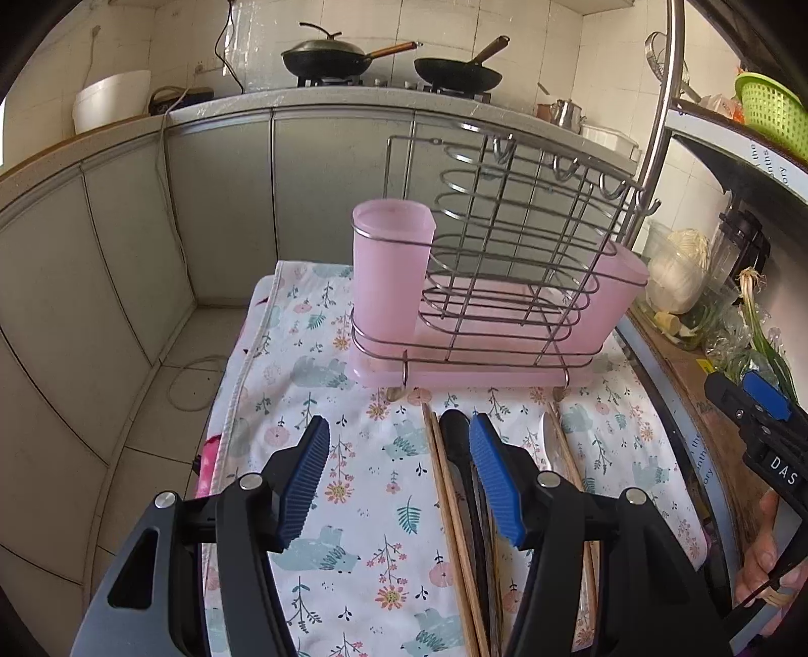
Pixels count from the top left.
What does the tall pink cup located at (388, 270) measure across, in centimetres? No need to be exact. 5 cm
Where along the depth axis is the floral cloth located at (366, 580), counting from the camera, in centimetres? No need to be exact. 18 cm
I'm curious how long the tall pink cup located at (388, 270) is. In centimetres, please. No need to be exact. 12 cm
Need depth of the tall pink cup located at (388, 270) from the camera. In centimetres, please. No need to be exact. 22 cm
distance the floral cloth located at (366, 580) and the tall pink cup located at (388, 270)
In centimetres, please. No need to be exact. 23 cm
